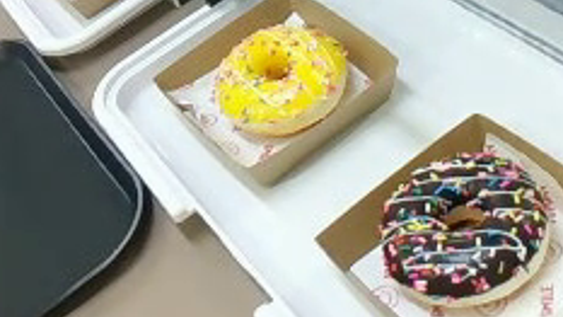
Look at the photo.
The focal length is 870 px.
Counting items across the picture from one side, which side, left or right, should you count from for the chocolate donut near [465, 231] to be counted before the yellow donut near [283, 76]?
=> right
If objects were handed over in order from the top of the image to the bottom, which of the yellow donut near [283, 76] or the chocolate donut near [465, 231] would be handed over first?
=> the yellow donut
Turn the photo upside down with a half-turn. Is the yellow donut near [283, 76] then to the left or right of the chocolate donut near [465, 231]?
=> right
